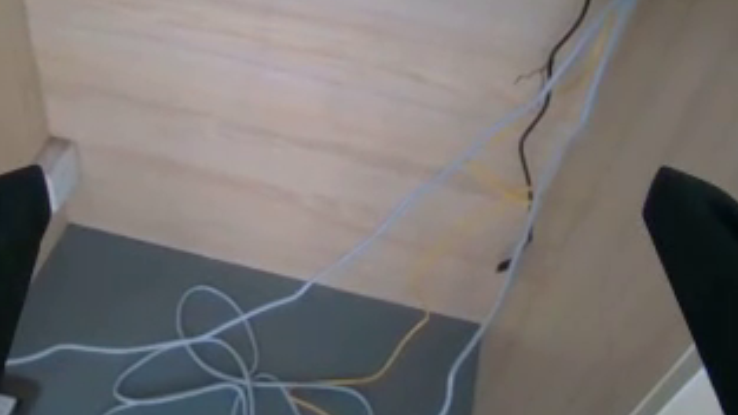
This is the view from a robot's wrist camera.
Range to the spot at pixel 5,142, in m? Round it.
Approximately 0.94 metres

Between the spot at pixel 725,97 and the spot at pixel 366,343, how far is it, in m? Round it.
Approximately 0.70 metres

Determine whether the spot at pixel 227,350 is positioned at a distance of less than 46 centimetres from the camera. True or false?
False

